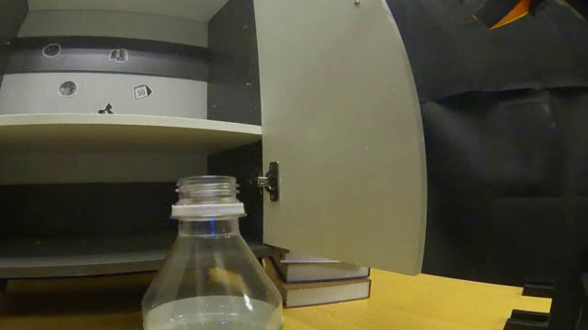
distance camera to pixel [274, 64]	450mm
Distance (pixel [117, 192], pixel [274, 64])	409mm
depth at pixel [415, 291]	549mm
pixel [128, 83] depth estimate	581mm
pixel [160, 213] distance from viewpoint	569mm
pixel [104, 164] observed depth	499mm
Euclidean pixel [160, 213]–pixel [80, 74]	411mm
